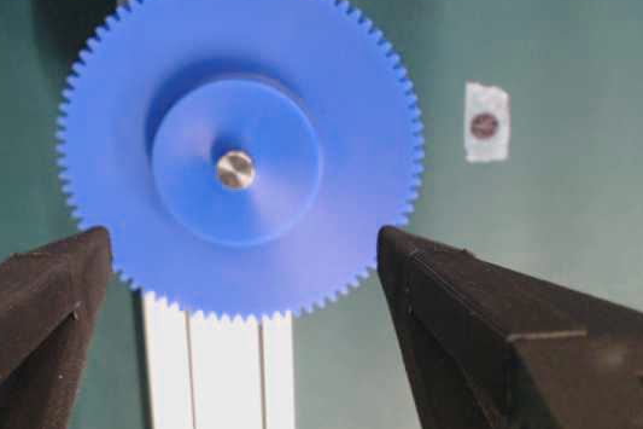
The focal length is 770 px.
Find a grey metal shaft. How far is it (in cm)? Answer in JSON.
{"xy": [234, 169], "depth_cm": 25.0}
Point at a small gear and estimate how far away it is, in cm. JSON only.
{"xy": [352, 167], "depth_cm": 26.3}
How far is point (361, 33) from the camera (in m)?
0.252
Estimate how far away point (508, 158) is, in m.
0.332
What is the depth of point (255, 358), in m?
0.349
